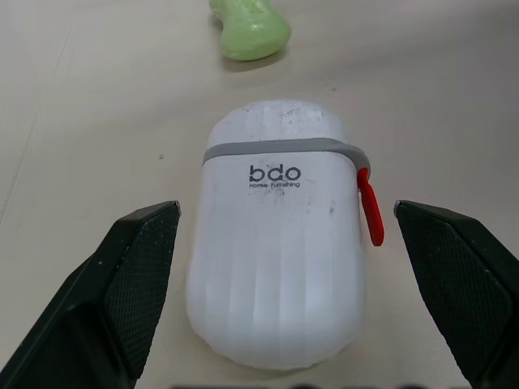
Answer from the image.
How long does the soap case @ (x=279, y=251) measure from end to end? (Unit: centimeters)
about 12 cm
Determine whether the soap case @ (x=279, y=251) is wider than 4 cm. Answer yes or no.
yes
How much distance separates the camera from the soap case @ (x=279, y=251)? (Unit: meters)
about 0.12 m
